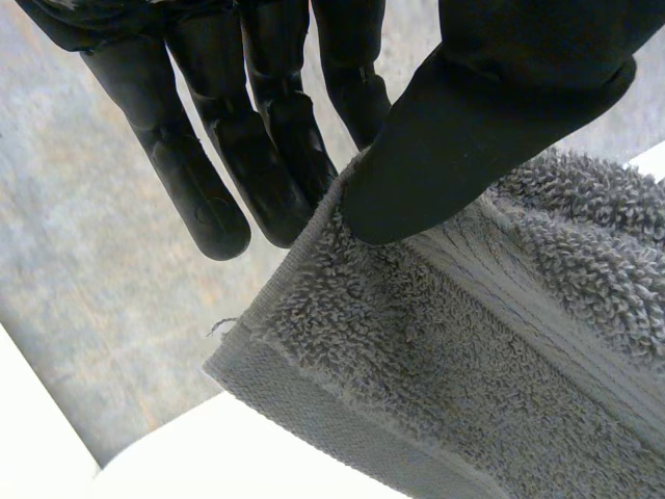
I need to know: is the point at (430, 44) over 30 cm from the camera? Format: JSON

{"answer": true}

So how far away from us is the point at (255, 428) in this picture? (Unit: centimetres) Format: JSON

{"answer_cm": 48.5}

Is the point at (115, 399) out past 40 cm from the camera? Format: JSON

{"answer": true}

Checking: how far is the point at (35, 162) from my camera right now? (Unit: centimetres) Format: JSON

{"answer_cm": 55.5}

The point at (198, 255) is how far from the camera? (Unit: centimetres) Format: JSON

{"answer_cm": 61.3}

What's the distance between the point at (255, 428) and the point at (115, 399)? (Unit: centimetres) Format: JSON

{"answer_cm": 26.2}

